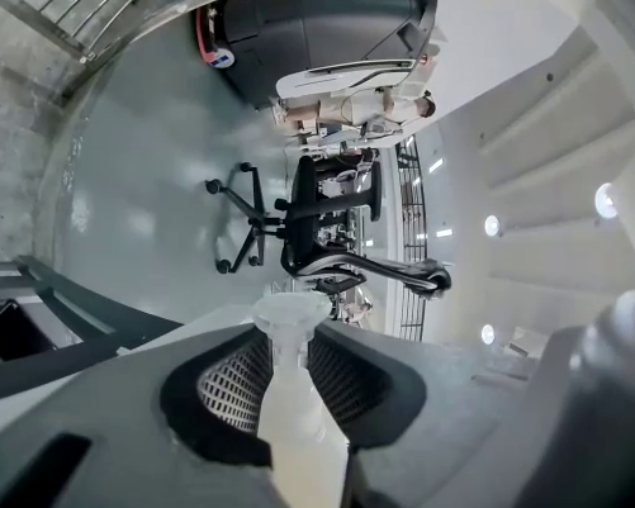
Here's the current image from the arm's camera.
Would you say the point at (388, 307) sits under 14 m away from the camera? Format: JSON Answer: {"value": true}
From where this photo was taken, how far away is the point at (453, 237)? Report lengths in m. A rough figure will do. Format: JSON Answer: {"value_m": 5.83}
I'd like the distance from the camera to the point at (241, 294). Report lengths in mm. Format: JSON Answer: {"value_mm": 1131}
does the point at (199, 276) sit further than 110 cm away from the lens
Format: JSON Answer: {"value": false}
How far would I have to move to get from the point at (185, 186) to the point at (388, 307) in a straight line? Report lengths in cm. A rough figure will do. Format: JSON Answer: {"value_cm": 618}
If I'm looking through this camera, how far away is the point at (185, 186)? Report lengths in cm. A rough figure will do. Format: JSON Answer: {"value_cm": 60}
